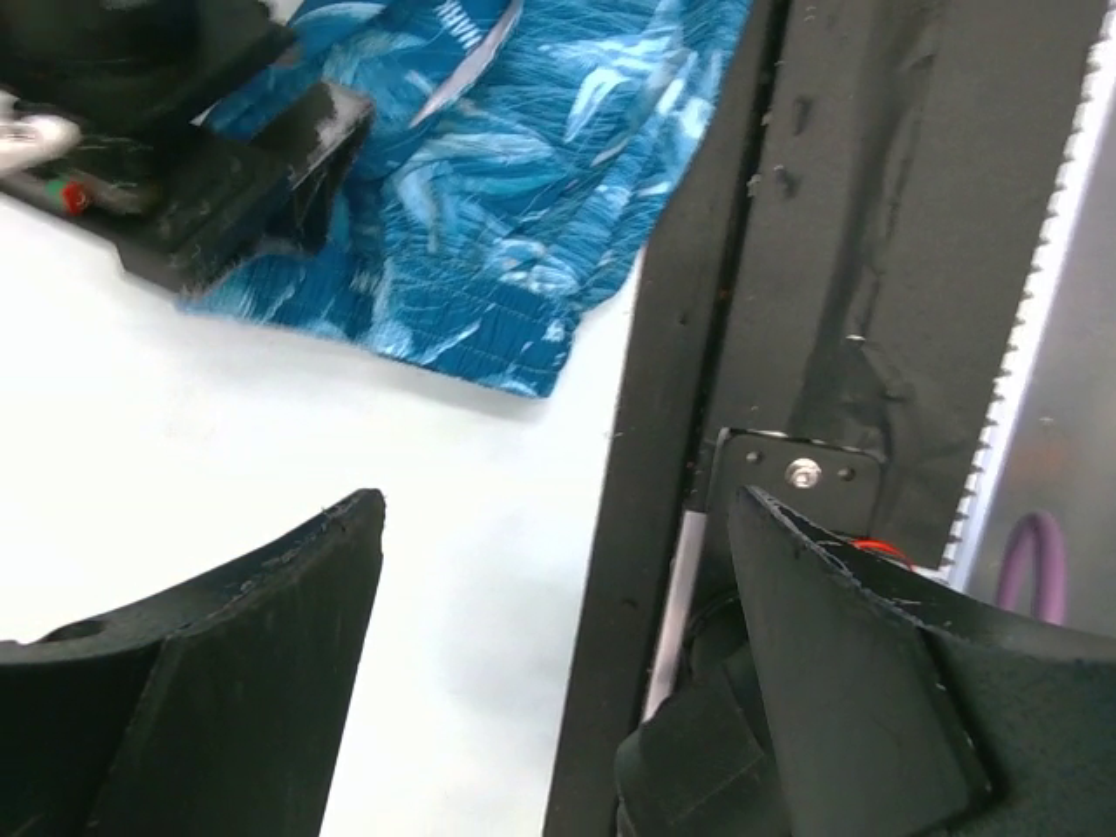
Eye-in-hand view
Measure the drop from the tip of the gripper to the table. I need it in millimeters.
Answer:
173
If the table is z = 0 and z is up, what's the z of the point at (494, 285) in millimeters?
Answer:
57
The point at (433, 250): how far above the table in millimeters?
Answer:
53
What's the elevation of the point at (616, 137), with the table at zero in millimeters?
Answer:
31
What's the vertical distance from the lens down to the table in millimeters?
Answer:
314
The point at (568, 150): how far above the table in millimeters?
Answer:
34
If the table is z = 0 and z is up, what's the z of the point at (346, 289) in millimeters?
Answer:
31
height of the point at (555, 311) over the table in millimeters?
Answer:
53
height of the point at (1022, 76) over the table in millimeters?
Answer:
0
